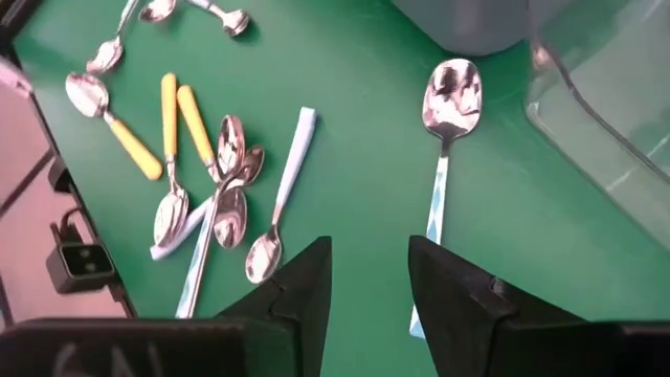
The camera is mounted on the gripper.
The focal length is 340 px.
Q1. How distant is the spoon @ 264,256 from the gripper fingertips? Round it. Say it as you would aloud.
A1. twenty centimetres

